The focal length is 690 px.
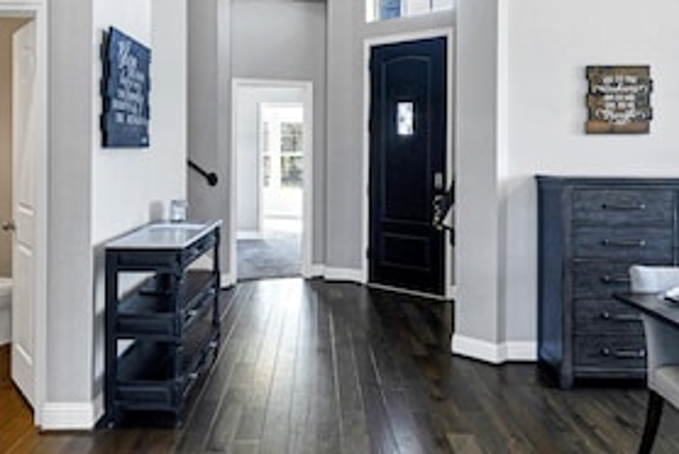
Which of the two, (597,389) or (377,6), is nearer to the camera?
(597,389)

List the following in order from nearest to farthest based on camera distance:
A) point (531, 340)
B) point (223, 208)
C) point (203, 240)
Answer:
point (203, 240) < point (531, 340) < point (223, 208)

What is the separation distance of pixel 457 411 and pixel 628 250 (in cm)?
144

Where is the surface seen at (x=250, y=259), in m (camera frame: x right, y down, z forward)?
(-1.09, 0.37, 8.39)

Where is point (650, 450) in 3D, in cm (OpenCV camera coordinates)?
(138, 98, 327)

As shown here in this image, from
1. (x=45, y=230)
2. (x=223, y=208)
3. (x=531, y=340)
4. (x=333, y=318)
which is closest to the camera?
(x=45, y=230)

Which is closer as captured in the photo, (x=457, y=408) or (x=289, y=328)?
(x=457, y=408)

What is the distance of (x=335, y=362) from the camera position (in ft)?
15.0

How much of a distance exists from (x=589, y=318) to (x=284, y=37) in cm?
426

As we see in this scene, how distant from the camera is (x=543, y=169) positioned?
15.2 feet

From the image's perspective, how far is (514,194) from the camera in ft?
15.1

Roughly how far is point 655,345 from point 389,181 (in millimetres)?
3969

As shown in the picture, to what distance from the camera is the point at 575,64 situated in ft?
14.9

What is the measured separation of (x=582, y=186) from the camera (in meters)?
4.19

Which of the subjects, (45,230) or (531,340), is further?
(531,340)

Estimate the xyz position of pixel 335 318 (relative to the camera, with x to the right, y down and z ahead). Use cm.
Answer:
(-4, 72, 570)

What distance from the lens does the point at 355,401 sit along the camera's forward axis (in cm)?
388

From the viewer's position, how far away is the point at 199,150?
6.66 metres

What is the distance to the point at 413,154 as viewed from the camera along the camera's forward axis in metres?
6.55

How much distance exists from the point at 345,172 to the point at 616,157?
3055 mm

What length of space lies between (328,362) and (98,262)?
1752 mm

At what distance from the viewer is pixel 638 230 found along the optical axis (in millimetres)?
4212

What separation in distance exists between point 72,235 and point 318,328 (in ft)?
8.17
